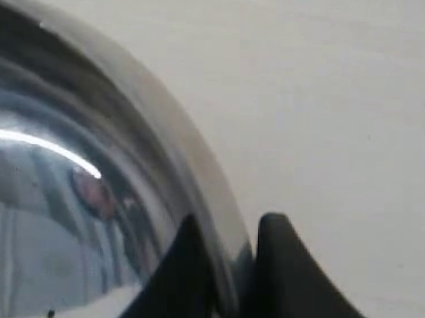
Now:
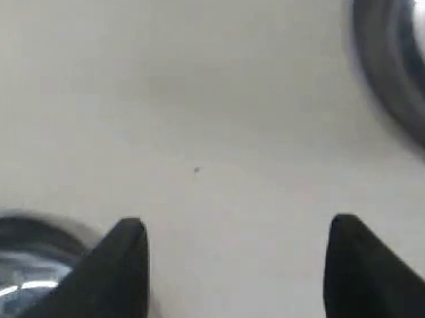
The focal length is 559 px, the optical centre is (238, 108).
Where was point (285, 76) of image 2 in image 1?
out of view
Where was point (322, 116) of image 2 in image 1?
out of view
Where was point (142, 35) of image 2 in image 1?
out of view
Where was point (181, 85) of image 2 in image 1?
out of view
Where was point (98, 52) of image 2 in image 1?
out of view
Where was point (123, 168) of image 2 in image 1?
out of view
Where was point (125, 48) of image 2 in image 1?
out of view
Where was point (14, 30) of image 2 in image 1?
out of view
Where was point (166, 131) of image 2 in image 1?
out of view
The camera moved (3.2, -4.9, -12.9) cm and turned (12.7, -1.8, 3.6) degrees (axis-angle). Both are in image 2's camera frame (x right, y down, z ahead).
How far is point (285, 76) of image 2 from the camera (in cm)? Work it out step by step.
Same point in image 1: out of view, so can't triangulate
Depth ~ 27.6 cm
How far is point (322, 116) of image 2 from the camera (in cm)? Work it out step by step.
Same point in image 1: out of view, so can't triangulate
Depth ~ 26.5 cm
